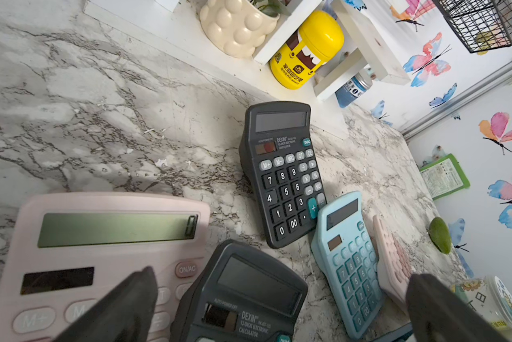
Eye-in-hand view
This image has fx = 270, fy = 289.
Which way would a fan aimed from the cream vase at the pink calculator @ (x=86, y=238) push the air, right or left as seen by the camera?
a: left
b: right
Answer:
a: left
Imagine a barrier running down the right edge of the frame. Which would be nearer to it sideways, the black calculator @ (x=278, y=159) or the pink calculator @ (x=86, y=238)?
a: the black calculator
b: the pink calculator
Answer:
a: the black calculator
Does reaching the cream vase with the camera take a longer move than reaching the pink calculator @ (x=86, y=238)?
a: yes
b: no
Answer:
a: yes
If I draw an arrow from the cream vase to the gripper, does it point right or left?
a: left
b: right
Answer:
b: right
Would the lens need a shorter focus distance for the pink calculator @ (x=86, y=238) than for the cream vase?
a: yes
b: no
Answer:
a: yes
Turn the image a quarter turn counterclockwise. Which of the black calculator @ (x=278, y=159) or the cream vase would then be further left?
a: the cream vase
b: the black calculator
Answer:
a: the cream vase
